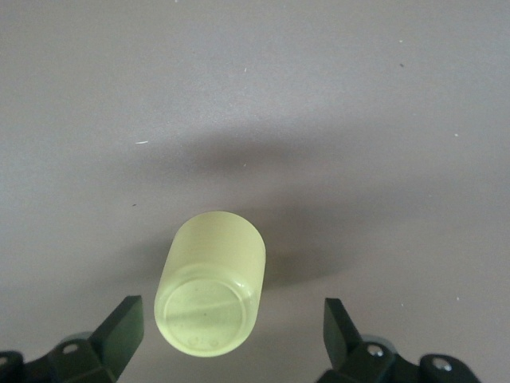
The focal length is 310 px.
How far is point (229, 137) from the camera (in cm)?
23.1
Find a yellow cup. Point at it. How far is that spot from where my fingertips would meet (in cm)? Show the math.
Where the fingertips would meet: pixel (236, 305), depth ~ 16.4 cm
Yellow cup: pixel (212, 294), depth ~ 16.3 cm
Forward = object depth - fingertip depth = 16.3 - 16.4 = -0.1 cm
Right of the fingertips ~ -1.3 cm
Down from the fingertips ~ -0.6 cm
Total distance = sqrt(forward**2 + right**2 + down**2) = sqrt((-0.1)**2 + (-1.3)**2 + (-0.6)**2) = 1.4 cm
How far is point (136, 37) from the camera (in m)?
0.216
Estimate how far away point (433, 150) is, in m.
0.238
